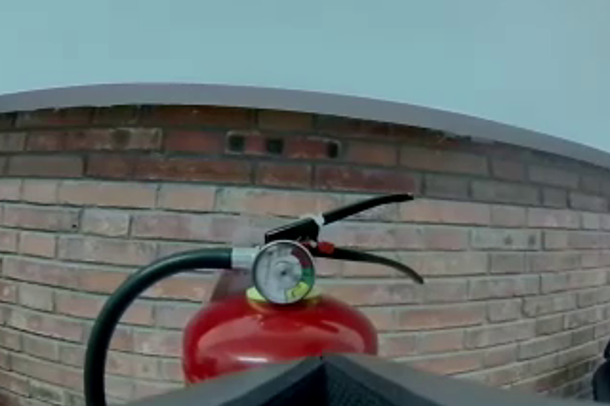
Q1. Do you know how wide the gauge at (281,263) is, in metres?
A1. approximately 0.034 metres

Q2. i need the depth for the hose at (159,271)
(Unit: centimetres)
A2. approximately 16.5 centimetres

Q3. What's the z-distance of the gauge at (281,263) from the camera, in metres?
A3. approximately 0.165 metres

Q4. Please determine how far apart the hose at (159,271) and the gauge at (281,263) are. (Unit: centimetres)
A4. approximately 7.8 centimetres

